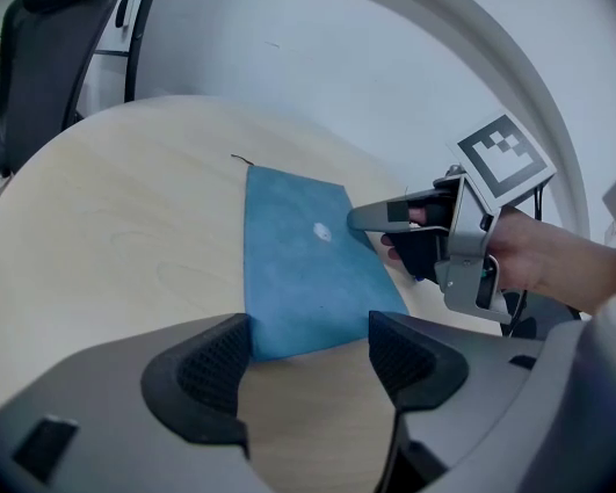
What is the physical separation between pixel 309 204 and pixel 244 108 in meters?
0.485

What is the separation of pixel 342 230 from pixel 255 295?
0.131m

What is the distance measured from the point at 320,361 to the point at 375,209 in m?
0.143

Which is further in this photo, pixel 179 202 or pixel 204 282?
pixel 179 202

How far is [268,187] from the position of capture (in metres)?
0.202

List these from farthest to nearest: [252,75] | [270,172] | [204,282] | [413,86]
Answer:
[252,75], [413,86], [270,172], [204,282]

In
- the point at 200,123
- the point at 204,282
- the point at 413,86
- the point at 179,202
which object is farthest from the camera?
the point at 413,86

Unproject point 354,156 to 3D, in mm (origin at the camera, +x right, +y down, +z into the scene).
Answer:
(162, -316, 552)

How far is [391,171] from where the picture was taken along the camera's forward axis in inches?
28.99

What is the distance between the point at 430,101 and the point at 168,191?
2.999 ft

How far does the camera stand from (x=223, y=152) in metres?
0.226

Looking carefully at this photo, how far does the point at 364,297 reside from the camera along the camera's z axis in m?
0.164

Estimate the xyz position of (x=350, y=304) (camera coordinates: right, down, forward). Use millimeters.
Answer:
(38, 53, 153)

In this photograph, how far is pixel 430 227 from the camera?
13.4 cm

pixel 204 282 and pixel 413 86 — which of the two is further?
pixel 413 86

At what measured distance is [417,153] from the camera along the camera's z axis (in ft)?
2.140

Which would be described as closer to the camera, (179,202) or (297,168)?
(179,202)

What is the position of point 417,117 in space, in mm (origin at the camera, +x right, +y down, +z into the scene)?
(463, -541, 552)

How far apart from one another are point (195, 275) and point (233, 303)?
0.113 ft

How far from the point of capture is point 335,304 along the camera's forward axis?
0.478 ft

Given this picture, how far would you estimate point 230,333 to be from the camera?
7.1cm

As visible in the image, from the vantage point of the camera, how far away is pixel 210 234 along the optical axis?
0.140 meters

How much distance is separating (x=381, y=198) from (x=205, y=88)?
1.040m
